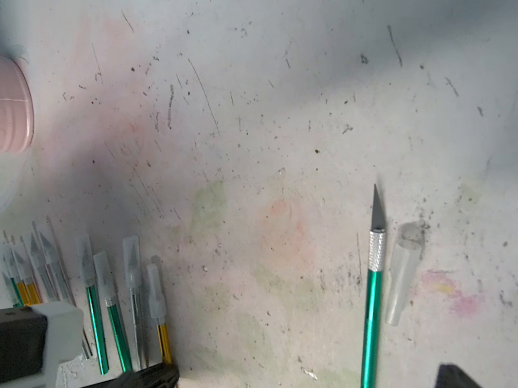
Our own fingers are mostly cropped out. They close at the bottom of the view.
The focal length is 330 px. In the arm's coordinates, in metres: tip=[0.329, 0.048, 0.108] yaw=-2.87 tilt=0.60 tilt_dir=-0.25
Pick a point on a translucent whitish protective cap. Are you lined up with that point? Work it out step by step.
Translucent whitish protective cap: pixel (408, 246)
Where the gripper would land if lowered straight down: (374, 268)
Gap right in the image ~ 0.016 m
Gap up in the image ~ 0.013 m
Image right, in the arm's axes = (cos(yaw), sin(yaw)) = (cos(-2.87), sin(-2.87)) = (-0.963, -0.268)
Image up, in the arm's axes = (-sin(yaw), cos(yaw)) = (0.268, -0.963)
Move = gap right * image right + gap up * image up = 0.016 * (-0.963, -0.268) + 0.013 * (0.268, -0.963) = (-0.012, -0.017) m
Target = tip + move = (0.329, 0.048) + (-0.012, -0.017) = (0.317, 0.031) m
Distance to move = sqrt((-0.012)**2 + (-0.017)**2) = 0.021 m
Lined up (within 0.02 m)? 0.021 >= 0.02, so no
